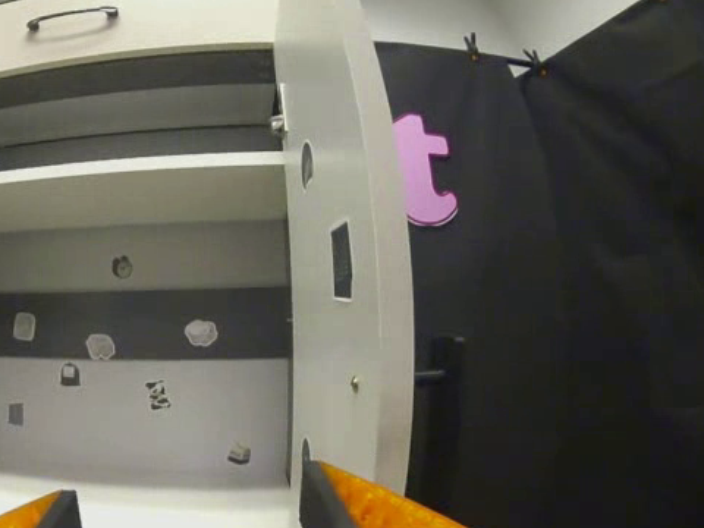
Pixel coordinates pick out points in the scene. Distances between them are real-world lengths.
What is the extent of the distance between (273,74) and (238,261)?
0.329 meters

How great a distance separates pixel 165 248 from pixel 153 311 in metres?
0.115

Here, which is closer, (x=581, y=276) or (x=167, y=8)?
(x=167, y=8)

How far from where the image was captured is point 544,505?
938mm

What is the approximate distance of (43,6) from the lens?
417 mm

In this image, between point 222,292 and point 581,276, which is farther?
point 581,276

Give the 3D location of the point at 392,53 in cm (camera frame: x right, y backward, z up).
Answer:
(14.1, -106.3, 57.8)

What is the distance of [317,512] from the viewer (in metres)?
0.124

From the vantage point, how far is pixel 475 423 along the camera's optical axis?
94.7 cm

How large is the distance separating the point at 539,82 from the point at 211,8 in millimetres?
979

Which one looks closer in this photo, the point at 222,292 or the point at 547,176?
the point at 222,292

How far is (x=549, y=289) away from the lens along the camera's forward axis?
1019 millimetres

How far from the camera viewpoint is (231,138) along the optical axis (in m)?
0.732

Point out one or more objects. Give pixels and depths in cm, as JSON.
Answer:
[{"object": "bottom shelf", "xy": [122, 514], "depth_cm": 44.3}, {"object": "black bar handle", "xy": [437, 396], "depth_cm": 93.1}, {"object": "shoe cabinet", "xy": [122, 191], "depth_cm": 48.2}]

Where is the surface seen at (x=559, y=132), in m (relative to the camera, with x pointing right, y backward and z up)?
(0.566, -1.095, 0.372)

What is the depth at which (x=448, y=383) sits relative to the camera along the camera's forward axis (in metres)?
0.937

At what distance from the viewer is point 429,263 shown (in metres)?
0.979

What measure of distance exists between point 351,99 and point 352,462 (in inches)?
6.72
